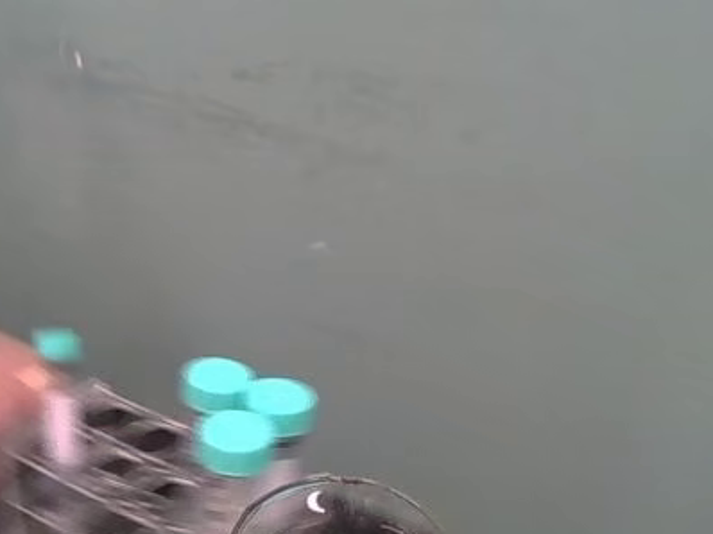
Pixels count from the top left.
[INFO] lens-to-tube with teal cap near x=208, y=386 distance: 0.342 meters.
